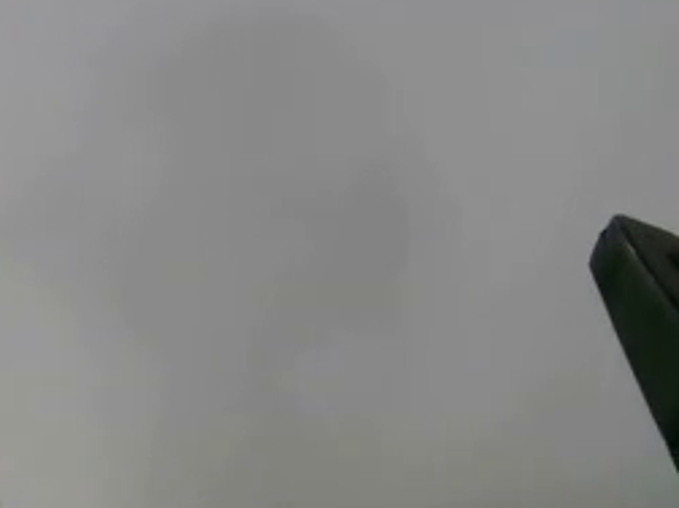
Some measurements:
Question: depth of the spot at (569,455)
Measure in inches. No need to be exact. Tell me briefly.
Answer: Depth: 18 inches.

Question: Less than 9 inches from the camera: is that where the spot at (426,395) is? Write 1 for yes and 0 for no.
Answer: 0

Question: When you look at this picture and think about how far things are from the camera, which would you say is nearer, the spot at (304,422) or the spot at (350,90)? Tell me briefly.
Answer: It's the spot at (350,90).

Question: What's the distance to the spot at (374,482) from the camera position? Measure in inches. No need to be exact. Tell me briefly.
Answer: Looks like 17 inches.

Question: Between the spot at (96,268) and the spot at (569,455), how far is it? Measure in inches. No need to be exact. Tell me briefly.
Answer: approx 10 inches

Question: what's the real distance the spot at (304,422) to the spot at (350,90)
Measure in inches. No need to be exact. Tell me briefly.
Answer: approx 6 inches

